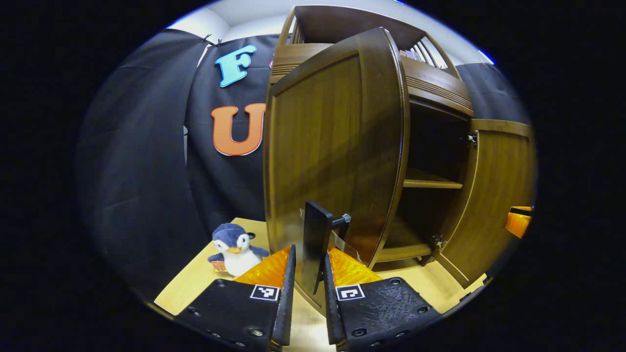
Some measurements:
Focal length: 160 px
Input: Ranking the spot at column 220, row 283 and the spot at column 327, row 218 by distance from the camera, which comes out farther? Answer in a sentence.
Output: That's the spot at column 327, row 218.
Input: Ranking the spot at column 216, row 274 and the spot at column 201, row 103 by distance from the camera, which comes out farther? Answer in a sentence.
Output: That's the spot at column 201, row 103.
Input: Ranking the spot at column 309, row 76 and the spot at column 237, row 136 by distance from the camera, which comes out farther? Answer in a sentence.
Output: That's the spot at column 237, row 136.
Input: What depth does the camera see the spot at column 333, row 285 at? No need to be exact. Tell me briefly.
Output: 3 in.
